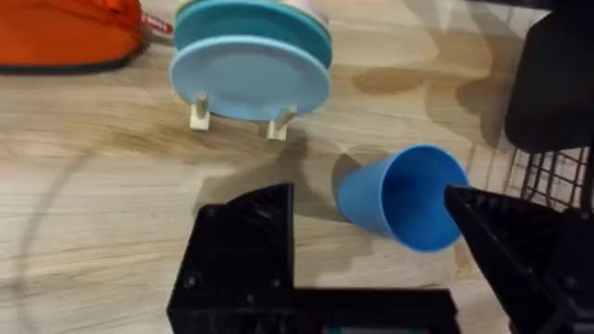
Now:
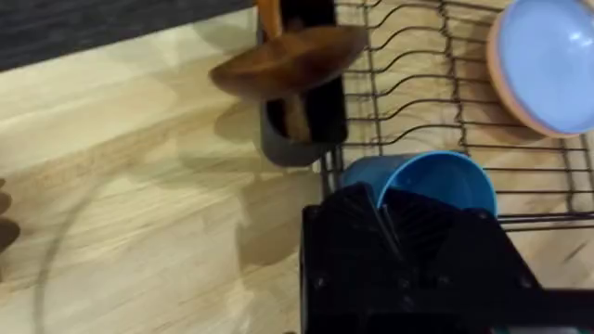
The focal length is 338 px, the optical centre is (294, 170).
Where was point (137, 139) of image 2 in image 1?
[401, 76]
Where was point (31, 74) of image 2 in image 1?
out of view
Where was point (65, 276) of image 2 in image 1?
[324, 158]
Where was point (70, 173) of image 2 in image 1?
[349, 81]
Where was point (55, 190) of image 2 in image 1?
[335, 89]
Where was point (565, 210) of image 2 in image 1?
out of view
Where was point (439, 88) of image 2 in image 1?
out of view
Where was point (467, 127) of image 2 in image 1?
out of view
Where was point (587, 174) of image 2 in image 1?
out of view
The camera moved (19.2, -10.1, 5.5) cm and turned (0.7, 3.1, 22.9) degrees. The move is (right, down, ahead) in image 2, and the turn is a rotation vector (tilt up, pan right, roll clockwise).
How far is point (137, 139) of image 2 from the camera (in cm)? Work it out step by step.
Match in image 1: (401, 76)
Lens distortion: small
Without the rotation = (401, 76) rotated by (-0.7, -3.1, -22.9) degrees = (338, 51)
Disparity in x = 338 - 137 = 201 px
Pixels from centre = 338 - 294 = 44 px
Depth = (focal length * move right - pixels from centre * move ahead) / disparity = (338 * 19.2 - 44 * 5.5) / 201 = (6489.6 - 242) / 201 = 6247.6 / 201 = 31.1 cm
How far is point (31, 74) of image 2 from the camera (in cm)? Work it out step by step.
Match in image 1: out of view, so can't triangulate
Estimated depth: about 30.2 cm
